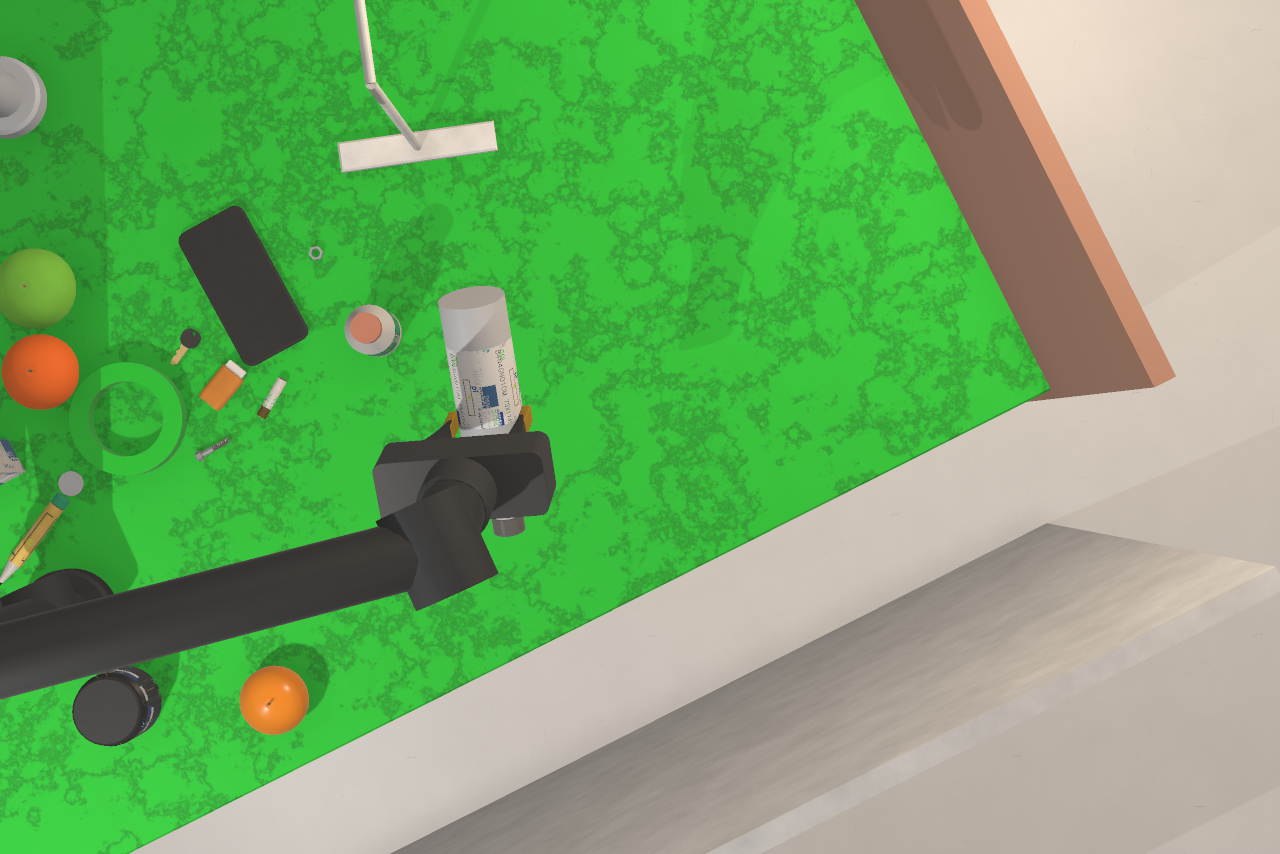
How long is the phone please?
That's around 0.15m.
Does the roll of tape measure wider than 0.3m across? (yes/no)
No
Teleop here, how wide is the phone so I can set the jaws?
Probably around 0.07m.
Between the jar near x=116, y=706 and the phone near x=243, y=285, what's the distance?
Approximately 0.44m.
